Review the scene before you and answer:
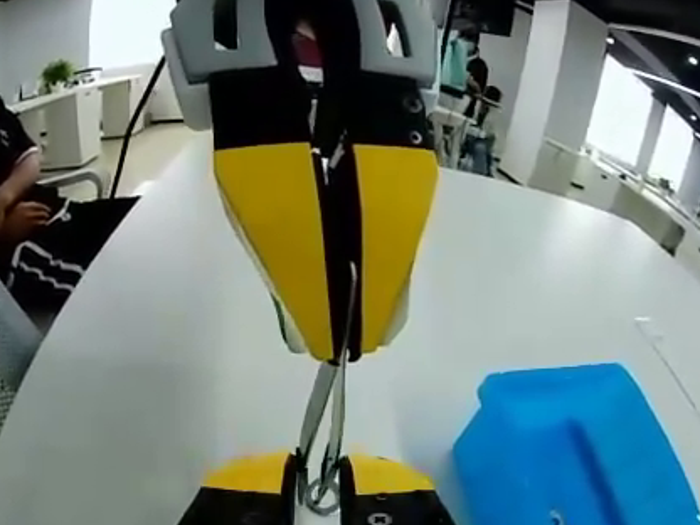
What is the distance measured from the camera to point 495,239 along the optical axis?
41.7cm

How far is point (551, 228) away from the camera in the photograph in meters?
0.52

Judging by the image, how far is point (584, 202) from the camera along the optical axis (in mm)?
2695

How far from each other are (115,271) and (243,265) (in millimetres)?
107

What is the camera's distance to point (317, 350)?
0.235 ft

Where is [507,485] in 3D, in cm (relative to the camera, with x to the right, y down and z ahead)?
(6.7, 8.9, 11.5)

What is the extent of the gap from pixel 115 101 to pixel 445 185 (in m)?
3.92

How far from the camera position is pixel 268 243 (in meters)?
0.07

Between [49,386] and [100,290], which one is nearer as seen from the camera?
[49,386]

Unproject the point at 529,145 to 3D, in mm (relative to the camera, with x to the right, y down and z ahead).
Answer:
(2096, -1392, 3635)

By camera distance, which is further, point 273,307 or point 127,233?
point 127,233

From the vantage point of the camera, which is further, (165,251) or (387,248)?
(165,251)

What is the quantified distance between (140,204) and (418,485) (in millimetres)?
383

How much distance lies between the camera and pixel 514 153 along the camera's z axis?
3.90 meters

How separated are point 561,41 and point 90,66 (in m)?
5.56

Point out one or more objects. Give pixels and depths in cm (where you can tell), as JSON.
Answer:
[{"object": "blue container", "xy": [621, 458]}, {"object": "table", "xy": [169, 391], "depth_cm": 16.4}, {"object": "tweezers", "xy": [330, 391]}, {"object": "washer", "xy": [322, 495]}]

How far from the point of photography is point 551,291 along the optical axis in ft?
1.10

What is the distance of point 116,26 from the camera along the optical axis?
293.8 cm
